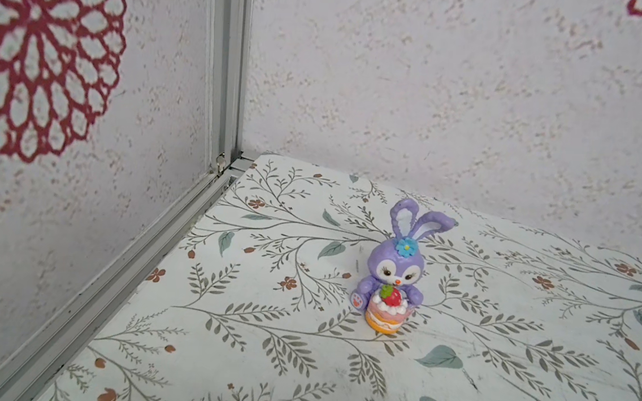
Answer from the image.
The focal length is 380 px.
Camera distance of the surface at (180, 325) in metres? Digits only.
0.233
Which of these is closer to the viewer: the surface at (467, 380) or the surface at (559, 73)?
surface at (467, 380)
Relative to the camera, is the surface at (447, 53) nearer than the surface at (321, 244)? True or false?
false
